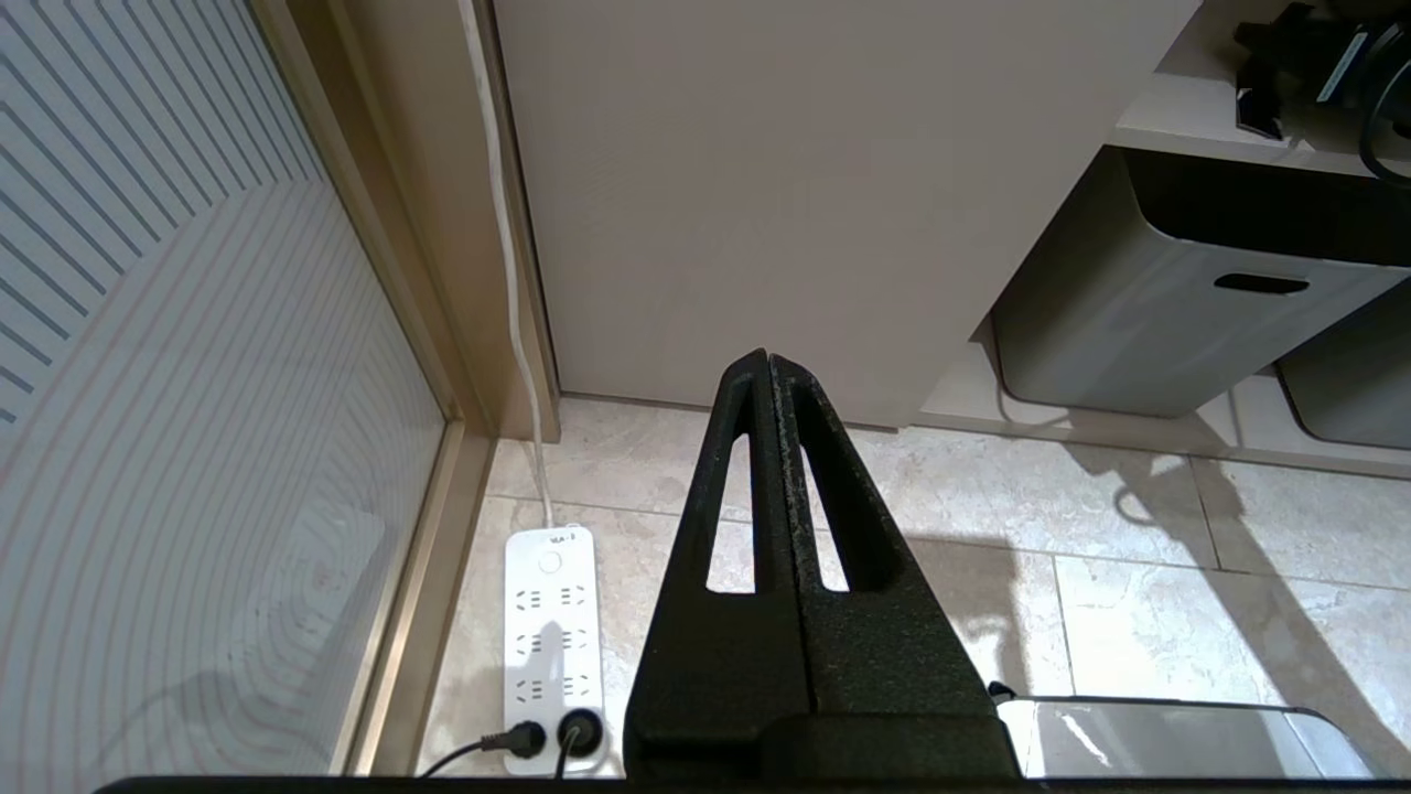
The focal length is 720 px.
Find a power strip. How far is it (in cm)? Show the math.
Position in the image: (551, 564)
Edge pixels: (504, 650), (600, 650)
Span in the image = 600 - 504 = 96 px
True span: about 9.2 cm
Depth = focal length * true span / span in the image = 720 * 9.2 / 96 = 69.0 cm
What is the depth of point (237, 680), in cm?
39.1
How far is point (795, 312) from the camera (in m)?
0.67
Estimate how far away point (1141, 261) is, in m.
0.61
